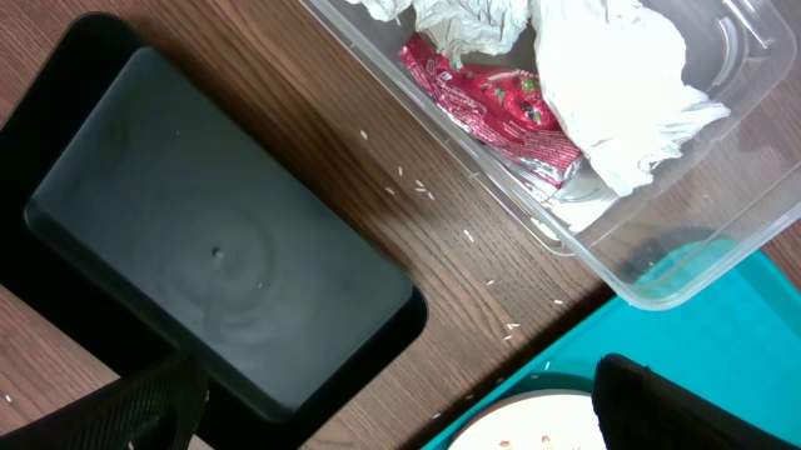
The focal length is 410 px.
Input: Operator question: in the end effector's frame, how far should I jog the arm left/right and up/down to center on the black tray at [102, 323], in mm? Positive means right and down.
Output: (-218, 121)
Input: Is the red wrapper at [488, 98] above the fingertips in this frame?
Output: yes
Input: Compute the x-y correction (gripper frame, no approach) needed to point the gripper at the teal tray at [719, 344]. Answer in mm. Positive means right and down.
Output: (230, 133)
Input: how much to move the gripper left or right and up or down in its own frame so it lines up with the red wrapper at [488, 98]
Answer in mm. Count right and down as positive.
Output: (51, -35)
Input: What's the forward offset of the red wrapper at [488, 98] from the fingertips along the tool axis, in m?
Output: 0.173
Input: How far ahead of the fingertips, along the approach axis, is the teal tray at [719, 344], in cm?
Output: 15.4
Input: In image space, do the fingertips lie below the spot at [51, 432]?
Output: no
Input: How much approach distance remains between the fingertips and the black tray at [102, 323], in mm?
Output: 161
